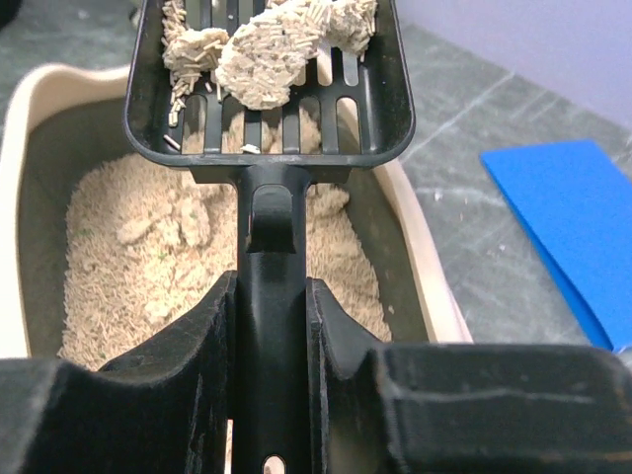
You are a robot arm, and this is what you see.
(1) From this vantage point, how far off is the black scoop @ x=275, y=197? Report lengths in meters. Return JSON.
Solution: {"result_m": 0.122}
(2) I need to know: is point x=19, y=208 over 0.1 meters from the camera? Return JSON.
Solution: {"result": true}
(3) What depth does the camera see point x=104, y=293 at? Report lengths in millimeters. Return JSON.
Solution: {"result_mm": 303}
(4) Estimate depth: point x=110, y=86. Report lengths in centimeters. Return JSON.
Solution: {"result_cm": 30.2}
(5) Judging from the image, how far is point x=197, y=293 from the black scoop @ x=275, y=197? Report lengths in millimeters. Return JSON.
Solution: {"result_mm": 210}
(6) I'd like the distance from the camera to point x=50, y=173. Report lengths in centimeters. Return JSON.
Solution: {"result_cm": 30.2}
